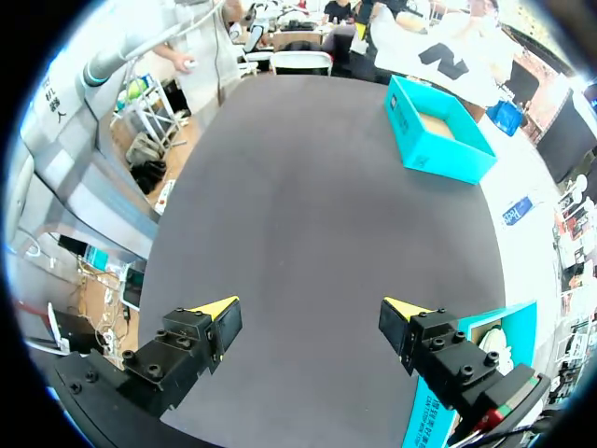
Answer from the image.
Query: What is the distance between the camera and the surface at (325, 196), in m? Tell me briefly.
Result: Estimated at 0.440 m.
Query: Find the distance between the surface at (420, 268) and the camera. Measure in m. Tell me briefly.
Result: I'd estimate 0.375 m.
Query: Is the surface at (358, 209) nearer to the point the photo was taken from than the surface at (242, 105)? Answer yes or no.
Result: Yes
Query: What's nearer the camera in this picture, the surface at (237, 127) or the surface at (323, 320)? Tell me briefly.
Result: The surface at (323, 320), by the look of it.
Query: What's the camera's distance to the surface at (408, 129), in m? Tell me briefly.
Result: Estimated at 0.447 m.
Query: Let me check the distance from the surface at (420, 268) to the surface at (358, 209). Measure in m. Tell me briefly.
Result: Best guess: 0.191 m.
